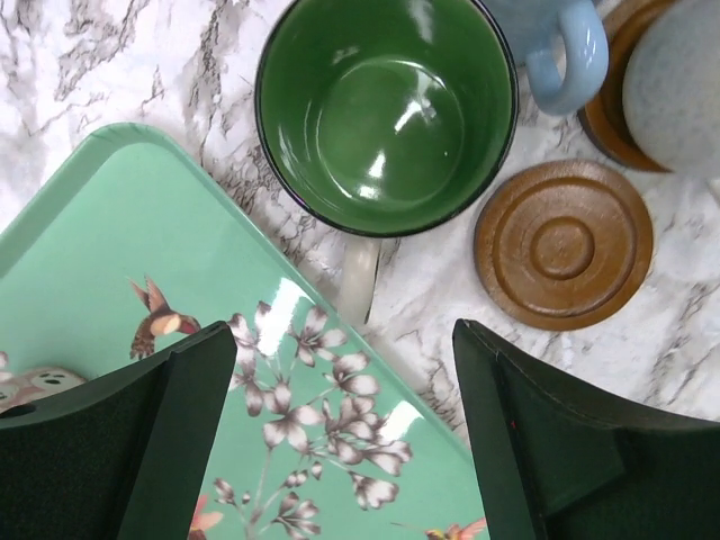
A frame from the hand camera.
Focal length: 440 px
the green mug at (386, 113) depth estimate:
257 millimetres
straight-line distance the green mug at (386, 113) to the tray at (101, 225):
208 millimetres
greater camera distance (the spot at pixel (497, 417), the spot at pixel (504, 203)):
the spot at pixel (504, 203)
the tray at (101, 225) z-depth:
302 millimetres
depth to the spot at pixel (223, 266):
301 millimetres
